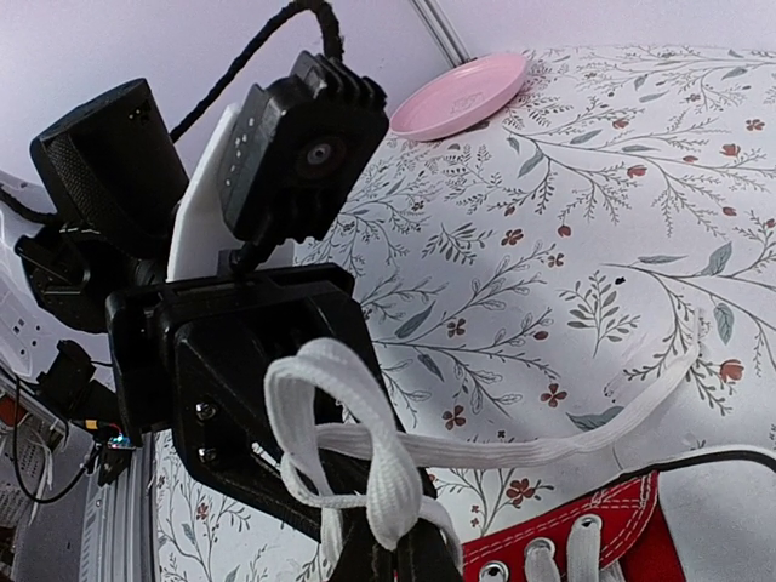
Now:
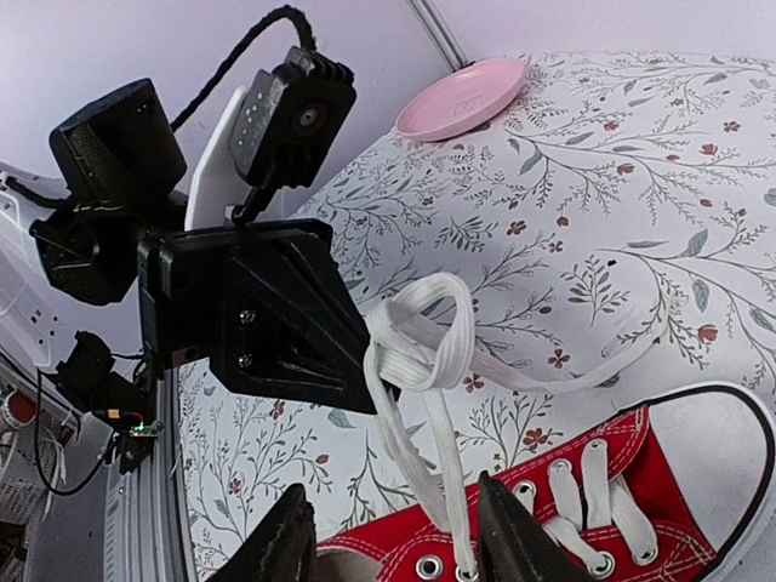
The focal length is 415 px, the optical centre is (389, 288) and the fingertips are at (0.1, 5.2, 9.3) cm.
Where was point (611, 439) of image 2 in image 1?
[608, 516]
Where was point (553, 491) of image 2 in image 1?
[528, 579]
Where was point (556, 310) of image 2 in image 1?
[554, 336]
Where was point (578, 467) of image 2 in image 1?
[563, 551]
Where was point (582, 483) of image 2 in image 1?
[566, 571]
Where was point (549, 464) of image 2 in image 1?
[528, 543]
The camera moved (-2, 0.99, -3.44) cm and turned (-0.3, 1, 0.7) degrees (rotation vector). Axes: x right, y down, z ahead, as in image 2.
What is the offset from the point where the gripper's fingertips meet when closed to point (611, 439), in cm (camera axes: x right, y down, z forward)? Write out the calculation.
Same point in image 1: (608, 516)
Lens distortion: too large to triangulate
Depth ≈ 13.6 cm
Right of the camera ≈ 8.5 cm
Down from the camera ≈ 5.8 cm
From the fingertips = (right, down, depth) − fingertips = (8.5, 5.8, 13.6) − (0.1, 5.2, 9.3) = (8.4, 0.6, 4.3) cm
Between the fingers? no
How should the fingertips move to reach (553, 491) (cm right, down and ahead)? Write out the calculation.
Same point in image 1: (528, 579)
Lens distortion: too large to triangulate
Depth ≈ 13.2 cm
Right of the camera ≈ 6.0 cm
Down from the camera ≈ 7.5 cm
From the fingertips = (right, down, depth) − fingertips = (6.0, 7.5, 13.2) − (0.1, 5.2, 9.3) = (5.9, 2.3, 3.9) cm
Between the fingers? no
